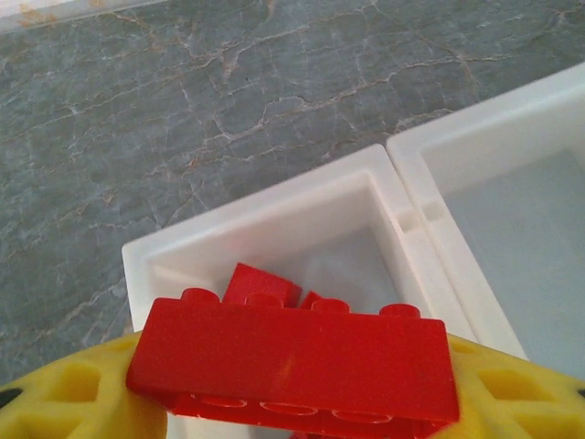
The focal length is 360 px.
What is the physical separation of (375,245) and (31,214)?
0.840 feet

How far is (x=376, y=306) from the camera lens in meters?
0.199

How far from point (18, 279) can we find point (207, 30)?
0.781 feet

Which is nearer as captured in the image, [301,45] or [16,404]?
[16,404]

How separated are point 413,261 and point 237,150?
160 mm

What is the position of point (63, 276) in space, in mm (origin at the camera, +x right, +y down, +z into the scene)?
(-163, 42, 248)

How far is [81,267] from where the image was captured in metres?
0.247

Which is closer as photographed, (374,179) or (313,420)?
(313,420)

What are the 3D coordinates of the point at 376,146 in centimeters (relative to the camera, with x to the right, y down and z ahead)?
(3.2, -2.8, 14.5)

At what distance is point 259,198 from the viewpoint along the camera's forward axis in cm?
14.9

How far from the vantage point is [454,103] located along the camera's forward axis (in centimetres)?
22.9

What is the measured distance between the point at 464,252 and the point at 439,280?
13 mm

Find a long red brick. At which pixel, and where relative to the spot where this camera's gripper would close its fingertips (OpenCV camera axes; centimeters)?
(292,361), offset (-0.1, -0.7, -2.5)

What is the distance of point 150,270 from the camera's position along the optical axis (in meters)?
0.150

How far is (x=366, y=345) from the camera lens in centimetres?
7.0

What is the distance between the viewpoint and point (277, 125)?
9.85 inches

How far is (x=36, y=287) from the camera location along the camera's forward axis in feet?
0.819
